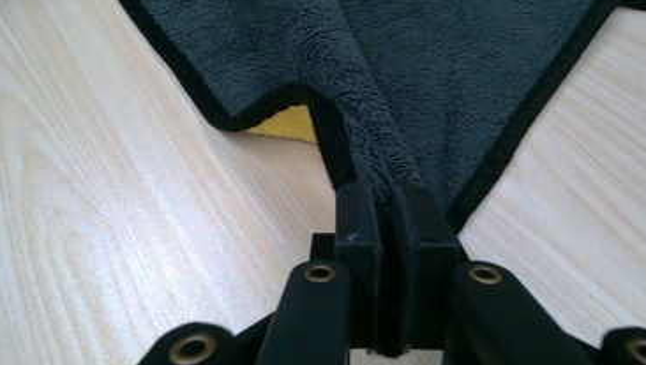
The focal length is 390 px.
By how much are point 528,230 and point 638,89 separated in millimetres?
103

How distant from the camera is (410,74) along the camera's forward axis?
195mm

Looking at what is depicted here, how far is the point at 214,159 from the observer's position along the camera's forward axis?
0.577 ft

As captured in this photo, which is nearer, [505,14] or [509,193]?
[509,193]

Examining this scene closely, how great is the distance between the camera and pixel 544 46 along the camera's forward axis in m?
0.20

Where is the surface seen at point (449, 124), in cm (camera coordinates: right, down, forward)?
(6.0, -2.7, 17.8)

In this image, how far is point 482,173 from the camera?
16.3cm

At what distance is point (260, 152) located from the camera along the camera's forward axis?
6.93 inches

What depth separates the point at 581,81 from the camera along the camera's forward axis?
0.610 ft

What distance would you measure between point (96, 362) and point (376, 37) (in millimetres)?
194

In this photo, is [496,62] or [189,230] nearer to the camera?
[189,230]

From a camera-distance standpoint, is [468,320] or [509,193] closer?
[468,320]

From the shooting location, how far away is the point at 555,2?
0.21 metres

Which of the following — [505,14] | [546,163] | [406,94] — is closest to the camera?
[546,163]

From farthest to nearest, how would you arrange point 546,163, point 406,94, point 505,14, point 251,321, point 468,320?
point 505,14 → point 406,94 → point 546,163 → point 251,321 → point 468,320

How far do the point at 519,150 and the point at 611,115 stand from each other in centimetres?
5.2

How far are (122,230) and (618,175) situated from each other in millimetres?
214

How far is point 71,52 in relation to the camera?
0.697 ft

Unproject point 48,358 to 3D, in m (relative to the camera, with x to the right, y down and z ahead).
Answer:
(-0.096, 0.062, 0.139)

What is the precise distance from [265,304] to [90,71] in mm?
156

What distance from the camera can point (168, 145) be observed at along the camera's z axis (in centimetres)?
18.1

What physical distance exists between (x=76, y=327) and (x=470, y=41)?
223 millimetres

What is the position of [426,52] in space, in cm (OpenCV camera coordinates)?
(5.5, -7.0, 20.3)
